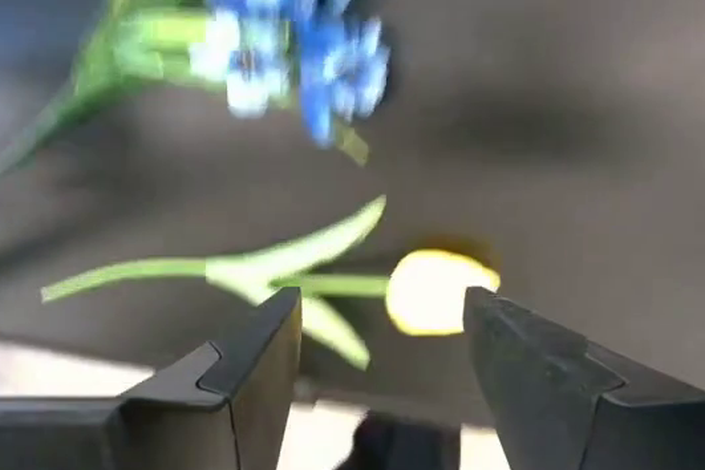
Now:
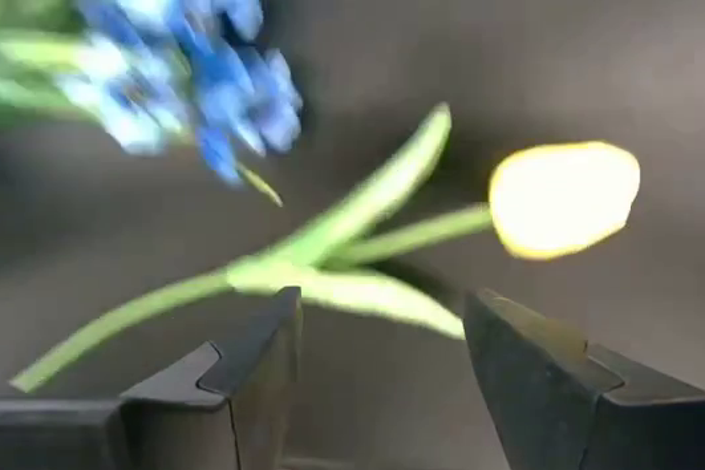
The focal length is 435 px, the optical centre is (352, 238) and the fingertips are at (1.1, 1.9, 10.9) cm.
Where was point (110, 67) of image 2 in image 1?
[230, 36]
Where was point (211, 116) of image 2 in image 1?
[314, 80]
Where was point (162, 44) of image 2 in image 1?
[274, 15]
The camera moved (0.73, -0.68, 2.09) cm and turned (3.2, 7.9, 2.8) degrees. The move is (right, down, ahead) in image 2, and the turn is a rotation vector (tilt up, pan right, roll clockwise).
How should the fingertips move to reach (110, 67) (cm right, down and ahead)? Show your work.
In image 1: (230, 36)
Lens distortion: small
Without the rotation = (230, 36) rotated by (-3.2, -7.9, -2.8) degrees = (157, 63)
Parallax in x = 157 - 110 = 47 px
Pixels from centre = 157 - 352 = -195 px
Depth = (focal length · move right - pixels from centre · move ahead) / parallax = (435 · 0.73 - (-195) · 2.09) / 47 = (317.55 - (-407.55)) / 47 = 725.1 / 47 = 15.4 cm
Right of the camera ≈ -8.7 cm
Down from the camera ≈ -6.2 cm
Offset = (right, down, depth) - fingertips = (-8.7, -6.2, 15.4) - (1.1, 1.9, 10.9) = (-9.8, -8.1, 4.5) cm
If I closed now, would that point be between the fingertips? no
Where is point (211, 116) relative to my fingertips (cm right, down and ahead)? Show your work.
In image 1: (314, 80)
Lens distortion: small
Without the rotation = (314, 80) rotated by (-3.2, -7.9, -2.8) degrees = (247, 107)
Parallax in x = 247 - 211 = 36 px
Pixels from centre = 247 - 352 = -105 px
Depth = (focal length · move right - pixels from centre · move ahead) / parallax = (435 · 0.73 - (-105) · 2.09) / 36 = (317.55 - (-219.45)) / 36 = 537 / 36 = 14.9 cm
Right of the camera = (x - centre x) · depth / focal length = (211 - 352) · 14.9 / 435 = -4.8 cm
Down from the camera = (y - centre y) · depth / focal length = (116 - 238) · 14.9 / 435 = -4.2 cm
Offset = (right, down, depth) - fingertips = (-4.8, -4.2, 14.9) - (1.1, 1.9, 10.9) = (-5.9, -6.1, 4.0) cm
If I closed now, would that point be between the fingertips? no
